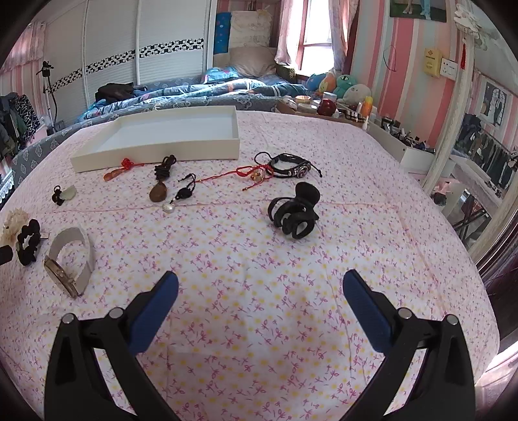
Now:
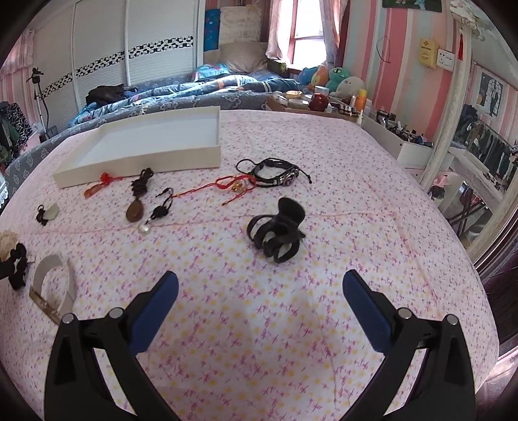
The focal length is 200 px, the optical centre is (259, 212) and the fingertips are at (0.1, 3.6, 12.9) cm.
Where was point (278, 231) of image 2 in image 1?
[296, 210]
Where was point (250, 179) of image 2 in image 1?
[267, 169]
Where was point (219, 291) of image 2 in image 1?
[242, 262]
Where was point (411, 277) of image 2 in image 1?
[413, 261]
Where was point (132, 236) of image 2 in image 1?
[156, 214]
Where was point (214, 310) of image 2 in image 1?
[237, 278]
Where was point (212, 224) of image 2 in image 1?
[234, 205]
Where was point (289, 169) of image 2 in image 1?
[302, 163]
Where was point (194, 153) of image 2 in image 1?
[215, 144]
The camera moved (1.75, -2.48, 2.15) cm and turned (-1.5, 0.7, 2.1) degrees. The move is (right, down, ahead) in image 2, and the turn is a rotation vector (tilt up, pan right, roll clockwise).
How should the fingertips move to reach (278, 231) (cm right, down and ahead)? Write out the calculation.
Match in image 1: (296, 210)
Lens distortion: small
Corrected for the turn = (296, 210) rotated by (1.5, -0.7, -2.1) degrees = (293, 203)
Parallax in y = 203 - 231 = -28 px
Pixels from centre = 203 - 212 = -9 px
Depth = (focal length * move down - pixels from centre * move ahead) / parallax = (200 * (-2.48) - (-9) * 2.15) / (-28) = (-496 - (-19.35)) / (-28) = -476.65 / (-28) = 17.0 cm
Right of the camera = (x - centre x) * depth / focal length = (278 - 259) * 17.0 / 200 = 1.6 cm
Down from the camera = (y - centre y) * depth / focal length = (231 - 212) * 17.0 / 200 = 1.6 cm
From the fingertips = (right, down, depth) - fingertips = (1.6, 1.6, 17.0) - (0.1, 3.6, 12.9) = (1.5, -2.0, 4.1) cm
Between the fingers? no
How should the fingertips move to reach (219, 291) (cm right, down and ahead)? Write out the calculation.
Match in image 1: (242, 262)
Lens distortion: too large to triangulate
Estimated depth ≈ 15.4 cm
Right of the camera ≈ -3.3 cm
Down from the camera ≈ 6.5 cm
From the fingertips = (right, down, depth) - fingertips = (-3.3, 6.5, 15.4) - (0.1, 3.6, 12.9) = (-3.4, 2.9, 2.5) cm
Between the fingers? no
